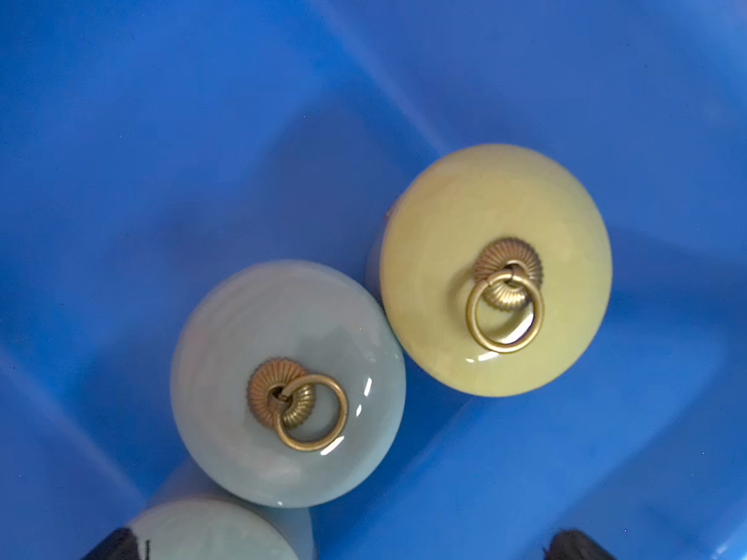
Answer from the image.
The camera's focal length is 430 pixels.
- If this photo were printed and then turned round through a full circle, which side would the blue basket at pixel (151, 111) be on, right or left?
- left
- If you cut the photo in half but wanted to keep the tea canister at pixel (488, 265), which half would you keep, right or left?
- right
